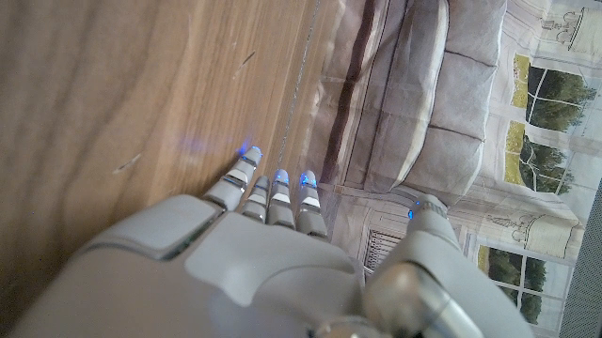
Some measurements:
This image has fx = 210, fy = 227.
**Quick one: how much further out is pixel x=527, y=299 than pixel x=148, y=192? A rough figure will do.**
Around 48 cm.

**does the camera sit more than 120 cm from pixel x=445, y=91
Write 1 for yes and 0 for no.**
0

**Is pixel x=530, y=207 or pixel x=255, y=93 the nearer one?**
Pixel x=255, y=93.

